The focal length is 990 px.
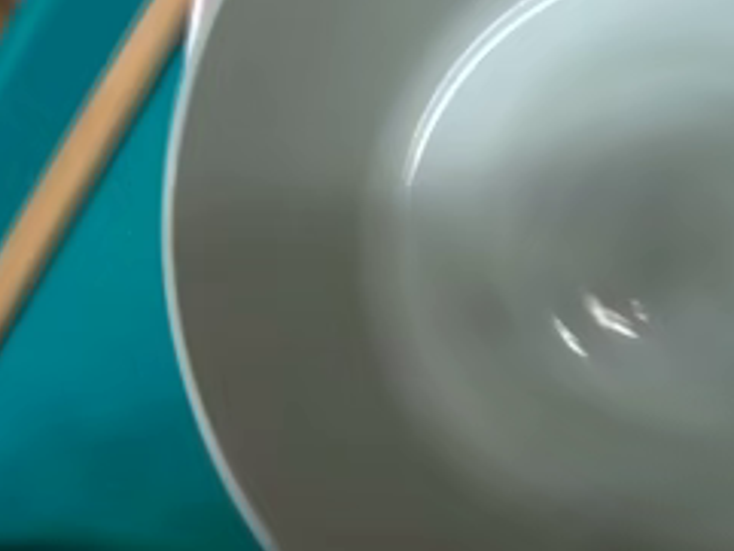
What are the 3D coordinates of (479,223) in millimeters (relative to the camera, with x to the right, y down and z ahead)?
(18, -8, 154)

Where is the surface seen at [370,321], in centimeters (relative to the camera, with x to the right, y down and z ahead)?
(0.1, 0.7, 15.1)

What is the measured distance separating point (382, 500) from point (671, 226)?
59mm

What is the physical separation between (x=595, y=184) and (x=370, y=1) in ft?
0.140

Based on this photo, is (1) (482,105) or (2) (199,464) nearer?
(1) (482,105)

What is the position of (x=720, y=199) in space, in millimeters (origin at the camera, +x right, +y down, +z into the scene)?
(52, -11, 144)

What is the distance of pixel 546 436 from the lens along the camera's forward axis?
5.88 inches

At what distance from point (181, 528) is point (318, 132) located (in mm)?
78

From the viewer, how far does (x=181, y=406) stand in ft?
0.578

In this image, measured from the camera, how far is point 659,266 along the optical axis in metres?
0.146

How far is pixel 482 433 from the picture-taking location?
5.93 inches

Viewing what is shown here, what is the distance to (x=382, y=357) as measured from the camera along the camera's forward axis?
0.150 meters

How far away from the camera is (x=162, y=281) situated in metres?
0.178

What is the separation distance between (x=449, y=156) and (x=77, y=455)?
3.45 inches

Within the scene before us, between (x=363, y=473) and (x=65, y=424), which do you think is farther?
(x=65, y=424)

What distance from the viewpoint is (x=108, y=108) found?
6.95 inches

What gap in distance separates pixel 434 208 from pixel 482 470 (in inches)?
1.62

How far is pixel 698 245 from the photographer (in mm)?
145

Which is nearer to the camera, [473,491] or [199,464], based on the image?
[473,491]

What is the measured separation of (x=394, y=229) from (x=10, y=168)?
74 mm

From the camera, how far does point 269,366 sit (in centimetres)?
13.1
